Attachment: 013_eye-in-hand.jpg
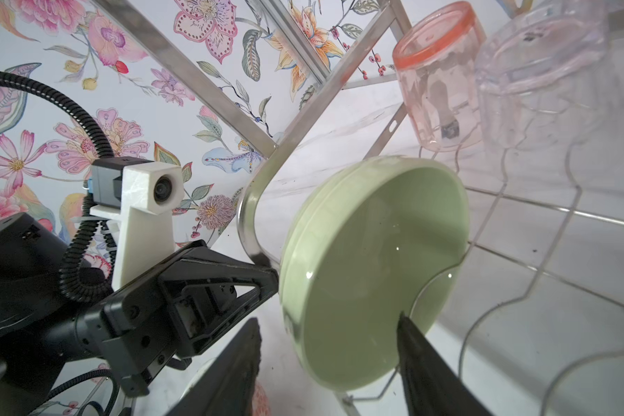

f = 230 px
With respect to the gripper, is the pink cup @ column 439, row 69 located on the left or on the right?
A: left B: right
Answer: B
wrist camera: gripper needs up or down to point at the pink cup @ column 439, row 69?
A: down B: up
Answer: B
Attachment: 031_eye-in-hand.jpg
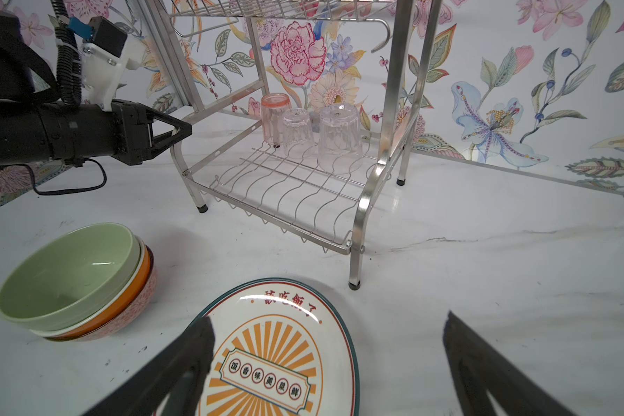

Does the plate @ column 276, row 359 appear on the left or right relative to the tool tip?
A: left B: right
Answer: A
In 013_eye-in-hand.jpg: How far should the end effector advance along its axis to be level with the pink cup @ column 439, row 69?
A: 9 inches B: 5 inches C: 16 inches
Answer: B
